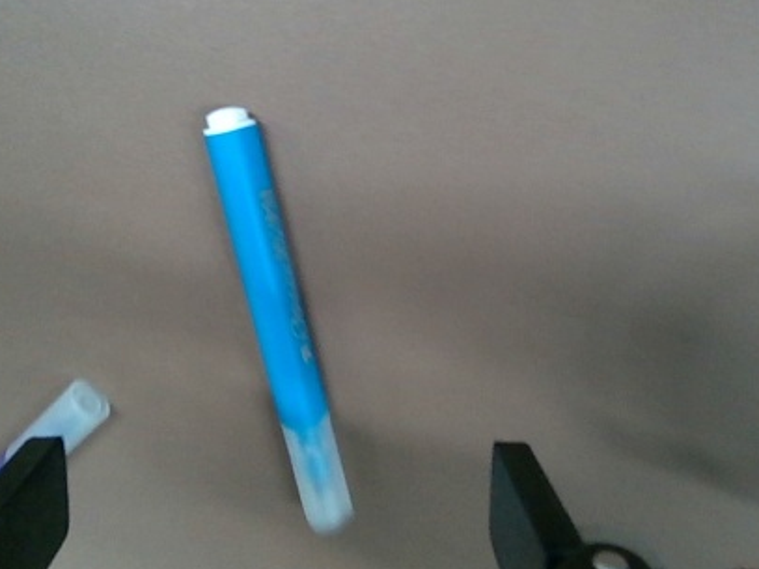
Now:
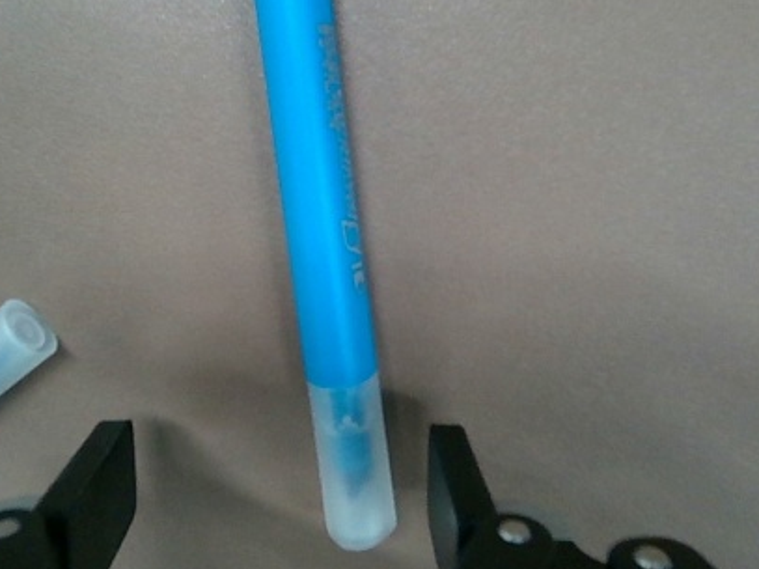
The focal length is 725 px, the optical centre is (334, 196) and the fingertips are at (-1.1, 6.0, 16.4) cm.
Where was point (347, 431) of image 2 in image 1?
[311, 455]
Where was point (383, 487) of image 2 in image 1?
[340, 491]
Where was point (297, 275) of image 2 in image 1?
[265, 354]
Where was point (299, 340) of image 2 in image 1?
[272, 397]
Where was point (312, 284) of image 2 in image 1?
[276, 362]
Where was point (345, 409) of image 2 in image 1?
[308, 440]
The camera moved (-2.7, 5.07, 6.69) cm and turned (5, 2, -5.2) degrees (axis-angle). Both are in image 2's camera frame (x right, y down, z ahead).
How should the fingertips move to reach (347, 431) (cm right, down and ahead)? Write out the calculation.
Same point in image 1: (311, 455)
Lens distortion: small
Corrected for the turn = (311, 455) rotated by (-5, -2, 5.2) degrees = (257, 525)
Disparity in y = 525 - 431 = 94 px
Pixels from centre = 525 - 196 = 329 px
Depth = (focal length · move down - pixels from centre · move ahead) / disparity = (725 · 5.07 - 329 · 6.69) / 94 = (3675.75 - 2201.01) / 94 = 1474.74 / 94 = 15.7 cm
Right of the camera = (x - centre x) · depth / focal length = (347 - 334) · 15.7 / 725 = 0.3 cm
Down from the camera = (y - centre y) · depth / focal length = (431 - 196) · 15.7 / 725 = 5.1 cm
Offset = (right, down, depth) - fingertips = (0.3, 5.1, 15.7) - (-1.1, 6.0, 16.4) = (1.4, -0.9, -0.7) cm
Is that point where the fingertips would close? yes
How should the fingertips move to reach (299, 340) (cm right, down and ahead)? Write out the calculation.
Same point in image 1: (272, 397)
Lens distortion: small
Corrected for the turn = (272, 397) rotated by (-5, -2, 5.2) degrees = (223, 460)
Disparity in y = 460 - 340 = 120 px
Pixels from centre = 460 - 196 = 264 px
Depth = (focal length · move down - pixels from centre · move ahead) / disparity = (725 · 5.07 - 264 · 6.69) / 120 = (3675.75 - 1766.16) / 120 = 1909.59 / 120 = 15.9 cm
Right of the camera = (x - centre x) · depth / focal length = (299 - 334) · 15.9 / 725 = -0.8 cm
Down from the camera = (y - centre y) · depth / focal length = (340 - 196) · 15.9 / 725 = 3.2 cm
Offset = (right, down, depth) - fingertips = (-0.8, 3.2, 15.9) - (-1.1, 6.0, 16.4) = (0.3, -2.8, -0.5) cm
Is that point where the fingertips would close? no
